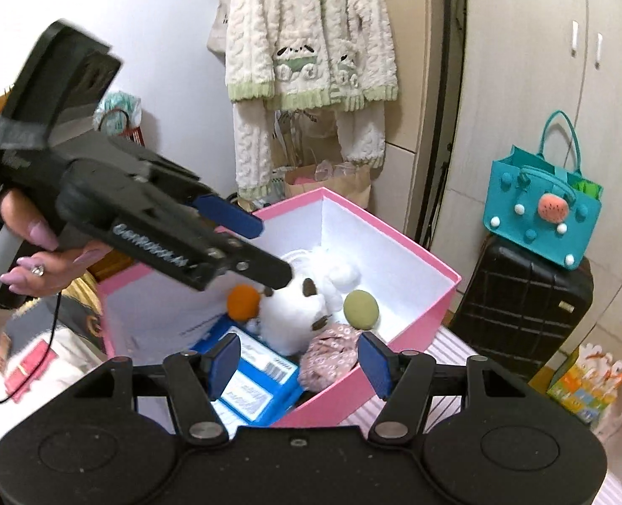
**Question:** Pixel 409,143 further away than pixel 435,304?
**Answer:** Yes

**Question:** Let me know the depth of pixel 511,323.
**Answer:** 73.3 cm

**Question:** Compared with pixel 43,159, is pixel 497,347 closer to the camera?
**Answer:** No

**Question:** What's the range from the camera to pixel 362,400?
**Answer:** 26.9 cm

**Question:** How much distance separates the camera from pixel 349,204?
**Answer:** 35.6 cm

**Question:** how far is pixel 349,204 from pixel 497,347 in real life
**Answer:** 75.9 cm

